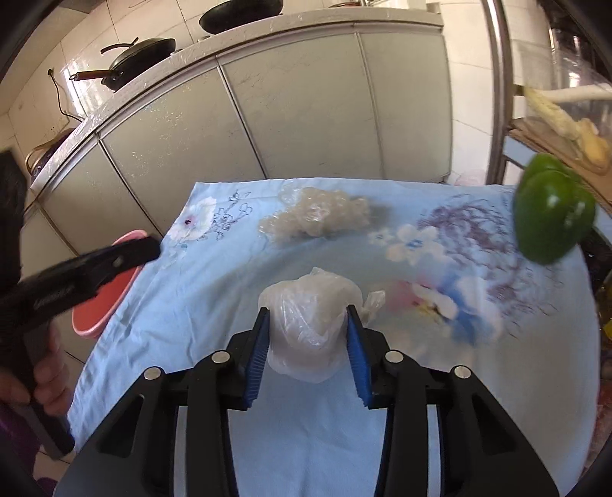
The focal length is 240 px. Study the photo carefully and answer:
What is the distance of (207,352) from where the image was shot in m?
0.171

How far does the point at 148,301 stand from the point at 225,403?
0.229m

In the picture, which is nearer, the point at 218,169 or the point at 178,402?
the point at 178,402

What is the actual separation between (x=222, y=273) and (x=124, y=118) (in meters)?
0.580

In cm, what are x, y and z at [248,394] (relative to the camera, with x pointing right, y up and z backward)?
(-2.0, -4.9, -6.8)

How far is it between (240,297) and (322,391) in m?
0.108

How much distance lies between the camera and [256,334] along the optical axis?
3.72 inches

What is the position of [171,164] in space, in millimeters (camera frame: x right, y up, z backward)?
(-379, 247, -552)

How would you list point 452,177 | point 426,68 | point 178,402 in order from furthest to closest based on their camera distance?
point 452,177, point 426,68, point 178,402

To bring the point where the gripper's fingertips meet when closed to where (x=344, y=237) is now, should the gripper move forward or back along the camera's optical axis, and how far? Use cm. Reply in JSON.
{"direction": "forward", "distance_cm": 8.6}

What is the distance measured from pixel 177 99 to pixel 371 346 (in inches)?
26.10

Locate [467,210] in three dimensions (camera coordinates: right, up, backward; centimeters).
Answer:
(15.2, 3.9, -18.3)

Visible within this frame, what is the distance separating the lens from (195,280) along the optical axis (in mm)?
231

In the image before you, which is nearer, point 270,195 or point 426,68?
point 270,195

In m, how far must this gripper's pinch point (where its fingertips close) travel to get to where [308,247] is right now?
0.098

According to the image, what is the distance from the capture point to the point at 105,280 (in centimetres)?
10.6

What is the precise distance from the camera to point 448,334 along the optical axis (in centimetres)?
13.2

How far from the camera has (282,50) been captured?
441mm

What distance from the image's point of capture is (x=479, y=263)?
0.155 m

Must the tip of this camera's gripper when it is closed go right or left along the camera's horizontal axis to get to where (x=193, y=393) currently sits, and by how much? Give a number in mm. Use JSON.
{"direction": "left", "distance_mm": 36}

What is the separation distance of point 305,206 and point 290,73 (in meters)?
0.520

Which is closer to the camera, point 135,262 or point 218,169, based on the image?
point 135,262

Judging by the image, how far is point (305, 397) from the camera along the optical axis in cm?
13.2

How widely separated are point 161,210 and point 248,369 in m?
0.716

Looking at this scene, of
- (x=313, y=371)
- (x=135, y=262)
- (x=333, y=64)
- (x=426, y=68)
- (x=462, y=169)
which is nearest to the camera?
(x=313, y=371)

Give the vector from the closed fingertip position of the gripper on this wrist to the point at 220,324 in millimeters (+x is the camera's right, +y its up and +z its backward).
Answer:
(-76, -25, -58)

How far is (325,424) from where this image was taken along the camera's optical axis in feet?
0.384
